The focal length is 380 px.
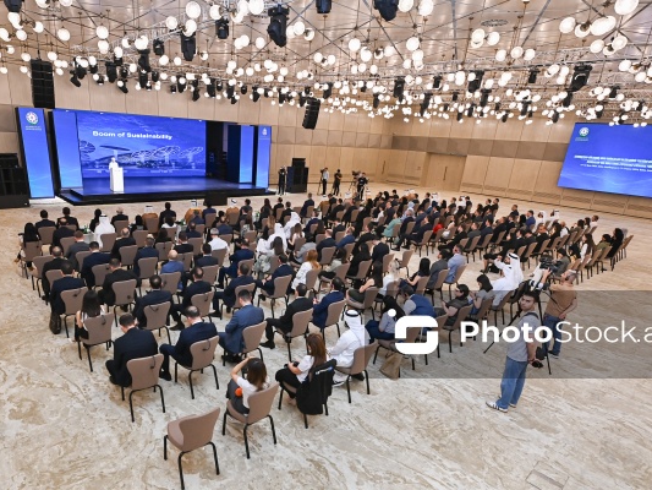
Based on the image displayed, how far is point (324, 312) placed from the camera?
18.4 ft

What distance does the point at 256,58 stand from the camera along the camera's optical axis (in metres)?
14.5

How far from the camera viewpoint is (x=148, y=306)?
504 cm

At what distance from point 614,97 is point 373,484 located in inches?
528

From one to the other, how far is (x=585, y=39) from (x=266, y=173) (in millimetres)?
14558

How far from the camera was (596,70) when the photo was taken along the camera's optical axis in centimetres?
1272

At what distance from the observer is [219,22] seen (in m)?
7.65

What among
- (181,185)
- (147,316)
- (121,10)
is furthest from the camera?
(181,185)

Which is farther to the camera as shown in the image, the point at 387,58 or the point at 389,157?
the point at 389,157

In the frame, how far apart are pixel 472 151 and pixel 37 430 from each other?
1041 inches

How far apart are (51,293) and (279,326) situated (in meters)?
3.24

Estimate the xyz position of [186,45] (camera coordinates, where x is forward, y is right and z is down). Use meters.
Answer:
(8.42, -3.06, -4.38)

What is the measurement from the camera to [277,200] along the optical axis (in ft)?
61.3

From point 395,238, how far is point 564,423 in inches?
312

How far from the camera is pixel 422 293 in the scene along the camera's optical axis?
724 cm

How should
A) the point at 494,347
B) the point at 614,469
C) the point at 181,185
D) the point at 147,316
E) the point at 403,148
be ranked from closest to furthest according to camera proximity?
the point at 614,469, the point at 147,316, the point at 494,347, the point at 181,185, the point at 403,148

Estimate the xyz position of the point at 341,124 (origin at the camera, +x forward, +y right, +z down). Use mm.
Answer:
(25497, 1097, -8120)

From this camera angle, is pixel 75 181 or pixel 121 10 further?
pixel 75 181

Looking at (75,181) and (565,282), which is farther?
(75,181)

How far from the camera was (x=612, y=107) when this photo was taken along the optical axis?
1927cm

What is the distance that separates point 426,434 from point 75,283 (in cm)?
509

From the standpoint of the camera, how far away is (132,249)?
24.6 feet

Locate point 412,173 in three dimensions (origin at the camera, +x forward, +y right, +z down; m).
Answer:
(28.36, 6.57, -5.39)
